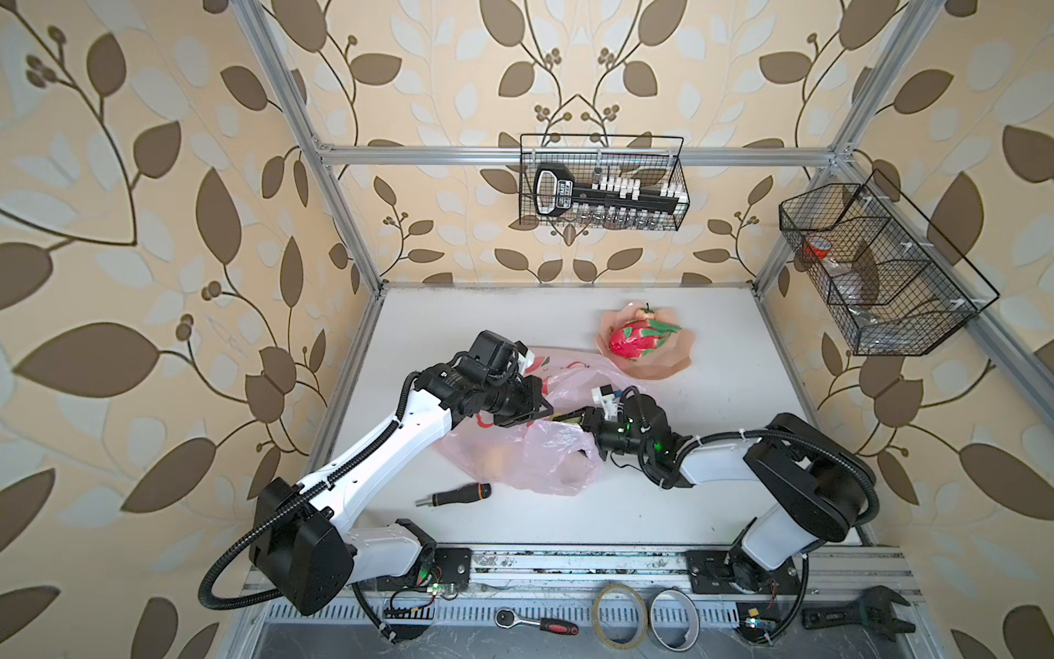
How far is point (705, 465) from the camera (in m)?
0.61
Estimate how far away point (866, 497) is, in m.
0.44
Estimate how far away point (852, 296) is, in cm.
75.6
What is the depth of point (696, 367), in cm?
105.7
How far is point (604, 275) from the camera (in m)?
1.24
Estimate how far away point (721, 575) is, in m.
0.74
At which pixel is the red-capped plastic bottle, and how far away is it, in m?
(854, 267), 0.840 m
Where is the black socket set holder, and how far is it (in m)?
(558, 191), 0.856 m
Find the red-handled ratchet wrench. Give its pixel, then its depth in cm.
(505, 618), 69.5 cm
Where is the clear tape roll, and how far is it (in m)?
(642, 602), 0.684 m
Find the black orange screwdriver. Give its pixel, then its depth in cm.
(478, 491), 81.9 cm
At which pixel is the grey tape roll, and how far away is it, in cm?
(692, 611), 71.5 cm
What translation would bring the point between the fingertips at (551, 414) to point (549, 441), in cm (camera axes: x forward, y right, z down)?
-5.4, -0.5, 3.6
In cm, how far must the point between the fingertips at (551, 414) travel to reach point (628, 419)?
14.5
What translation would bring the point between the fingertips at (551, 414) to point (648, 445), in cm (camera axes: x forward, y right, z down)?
-6.2, 16.5, 4.0
